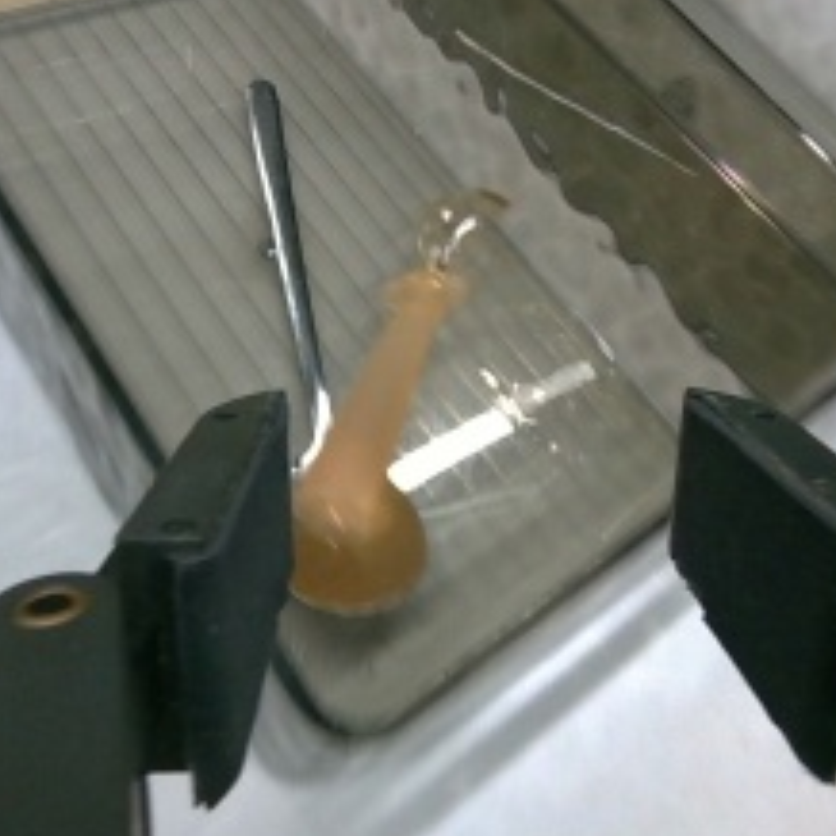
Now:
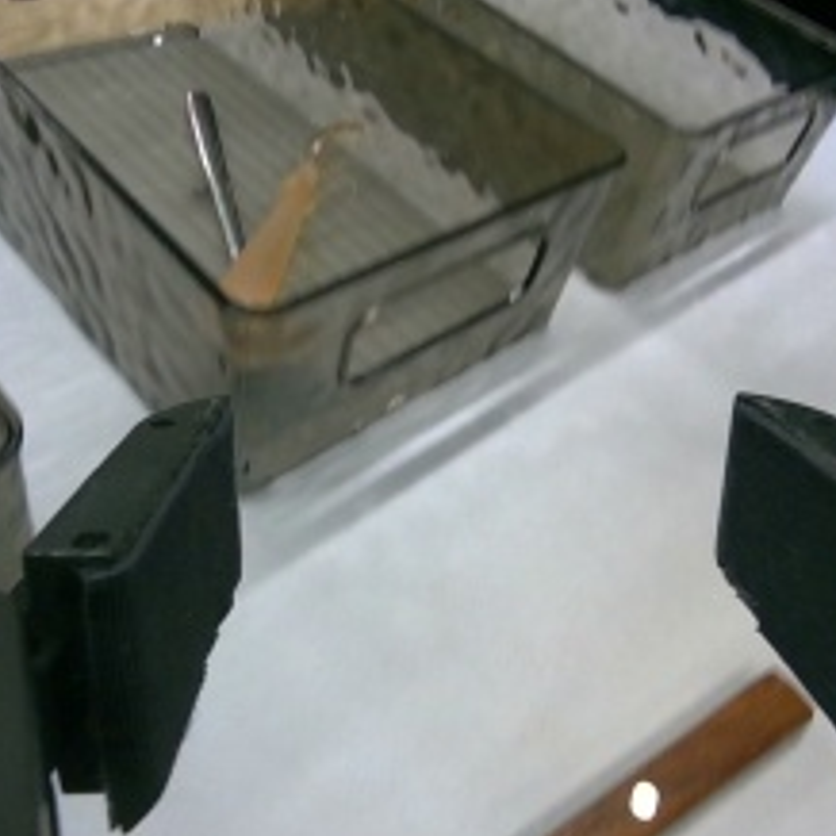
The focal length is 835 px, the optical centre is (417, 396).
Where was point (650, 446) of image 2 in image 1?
hidden
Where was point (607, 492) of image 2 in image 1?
[768, 765]
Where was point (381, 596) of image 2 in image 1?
out of view
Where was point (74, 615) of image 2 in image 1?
on the gripper
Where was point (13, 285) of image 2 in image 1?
[9, 401]
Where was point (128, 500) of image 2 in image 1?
on the gripper
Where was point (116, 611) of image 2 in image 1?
on the gripper
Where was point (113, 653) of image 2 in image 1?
on the gripper
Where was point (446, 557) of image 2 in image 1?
out of view
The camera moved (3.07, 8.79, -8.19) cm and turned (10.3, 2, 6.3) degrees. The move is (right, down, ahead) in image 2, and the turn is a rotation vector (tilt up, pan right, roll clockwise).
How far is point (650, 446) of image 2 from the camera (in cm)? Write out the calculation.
Same point in image 1: hidden, so can't triangulate
Depth ≈ 29.2 cm
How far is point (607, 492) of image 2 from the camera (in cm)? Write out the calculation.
Same point in image 1: (768, 765)
Lens distortion: small
Without the rotation = (768, 765) rotated by (-10.3, -2, -6.3) degrees = (817, 909)
Disparity in y = 909 - 492 = 417 px
Pixels from centre = 909 - 396 = 513 px
Depth = (focal length × move down - pixels from centre × move ahead) / disparity = (835 × 8.79 - 513 × (-8.19)) / 417 = (7339.65 - (-4201.47)) / 417 = 11541.12 / 417 = 27.7 cm
